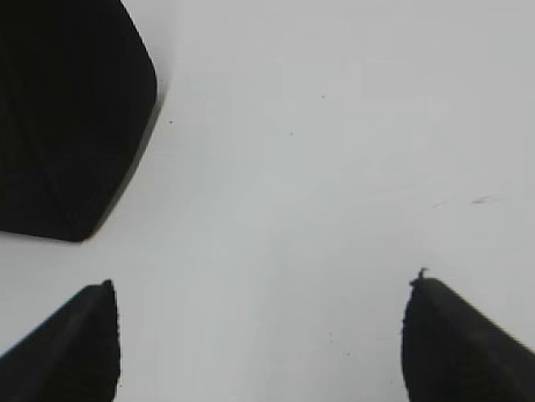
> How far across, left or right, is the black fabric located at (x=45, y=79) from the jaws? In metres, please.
From here, 0.118 metres left.
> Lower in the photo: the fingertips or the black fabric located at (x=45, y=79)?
In the photo, the fingertips appear lower than the black fabric located at (x=45, y=79).
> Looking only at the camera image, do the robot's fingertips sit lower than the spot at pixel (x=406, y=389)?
No.
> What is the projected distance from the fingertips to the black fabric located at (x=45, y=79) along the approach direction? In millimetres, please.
229 millimetres in the pointing direction.
